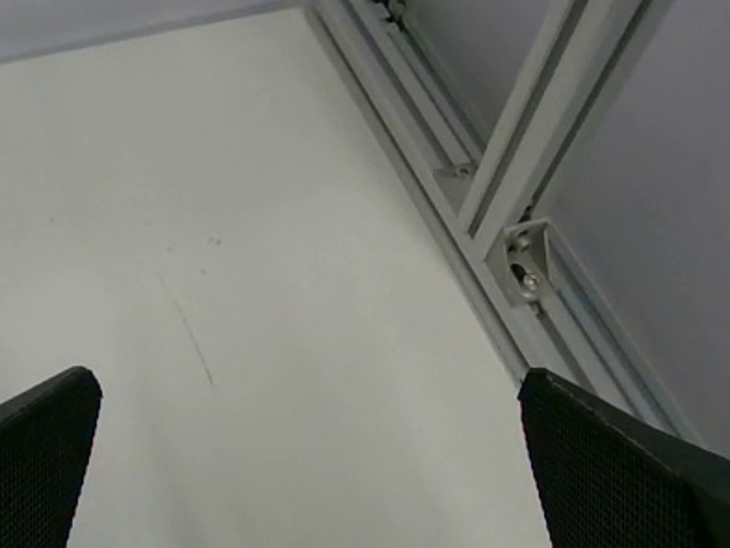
Of the surface at <69, 58> and the surface at <233, 283>, which lies nearer to the camera?
=> The surface at <233, 283>
Guess how far the surface at <127, 272> is from the lens. [inches]
=> 19.8 inches
Check: the surface at <567, 90> nearer than 23 inches to camera? Reply YES or NO.
=> YES
Give me the range from the camera to the surface at <636, 430>. [inches]
=> 4.5 inches
